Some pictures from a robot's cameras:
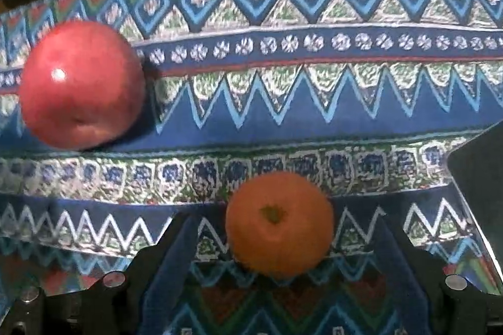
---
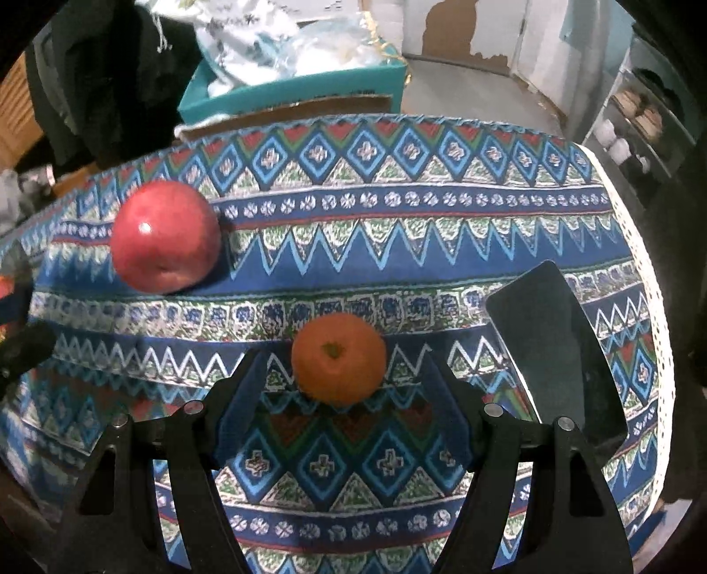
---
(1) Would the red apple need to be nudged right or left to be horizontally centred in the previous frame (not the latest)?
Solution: right
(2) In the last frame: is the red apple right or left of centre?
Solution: left
